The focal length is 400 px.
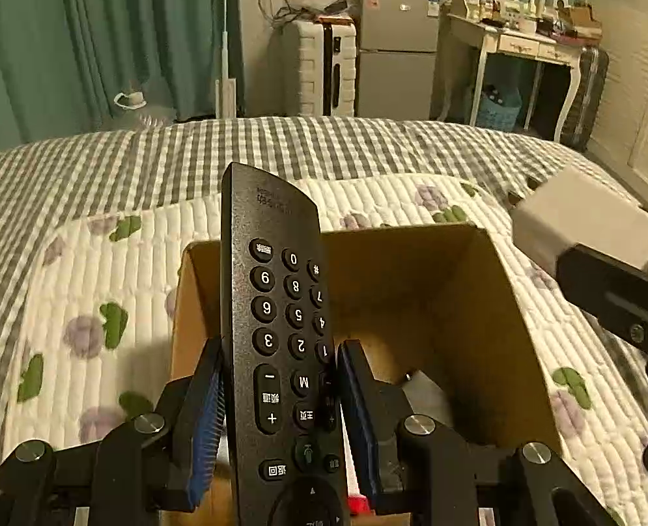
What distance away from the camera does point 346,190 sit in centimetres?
46.7

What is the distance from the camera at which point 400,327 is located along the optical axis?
35.2cm

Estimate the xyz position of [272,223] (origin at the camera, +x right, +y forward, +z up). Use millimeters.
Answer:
(-16, 126, 12)

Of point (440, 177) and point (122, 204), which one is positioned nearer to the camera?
point (122, 204)

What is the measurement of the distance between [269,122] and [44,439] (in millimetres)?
508

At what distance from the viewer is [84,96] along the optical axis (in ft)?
5.967

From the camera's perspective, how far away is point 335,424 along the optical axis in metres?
0.110

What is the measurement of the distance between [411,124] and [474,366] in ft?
1.440

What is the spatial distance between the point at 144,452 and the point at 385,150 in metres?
0.512

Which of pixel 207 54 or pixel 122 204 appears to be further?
pixel 207 54

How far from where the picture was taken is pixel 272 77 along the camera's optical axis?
2.031 m

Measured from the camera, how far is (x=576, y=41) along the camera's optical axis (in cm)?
166.8

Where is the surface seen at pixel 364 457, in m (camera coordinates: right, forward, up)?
(0.010, 0.082, -0.043)

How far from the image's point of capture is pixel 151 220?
16.45 inches

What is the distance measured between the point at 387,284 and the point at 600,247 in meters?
0.231

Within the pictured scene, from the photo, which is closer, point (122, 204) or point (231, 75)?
point (122, 204)

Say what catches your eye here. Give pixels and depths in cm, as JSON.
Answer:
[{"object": "remote", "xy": [285, 388], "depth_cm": 10.4}]

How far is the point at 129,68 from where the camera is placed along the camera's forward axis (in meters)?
1.847
